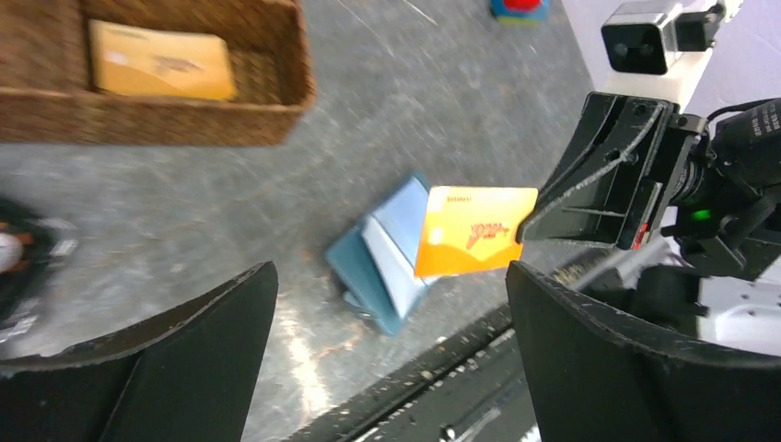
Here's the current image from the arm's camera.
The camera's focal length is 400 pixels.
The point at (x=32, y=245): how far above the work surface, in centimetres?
2.5 centimeters.
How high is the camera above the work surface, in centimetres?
35.1 centimeters.
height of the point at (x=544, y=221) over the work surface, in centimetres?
19.3 centimeters.
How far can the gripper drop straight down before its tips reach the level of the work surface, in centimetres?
22.3 centimeters.
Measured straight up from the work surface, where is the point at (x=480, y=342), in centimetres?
0.0 centimeters.
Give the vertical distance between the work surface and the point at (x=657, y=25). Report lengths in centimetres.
26.2 centimeters.
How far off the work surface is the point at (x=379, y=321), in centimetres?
1.8 centimeters.
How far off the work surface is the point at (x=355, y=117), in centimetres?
0.0 centimeters.
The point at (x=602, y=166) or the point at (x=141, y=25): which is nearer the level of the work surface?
The point at (x=141, y=25).
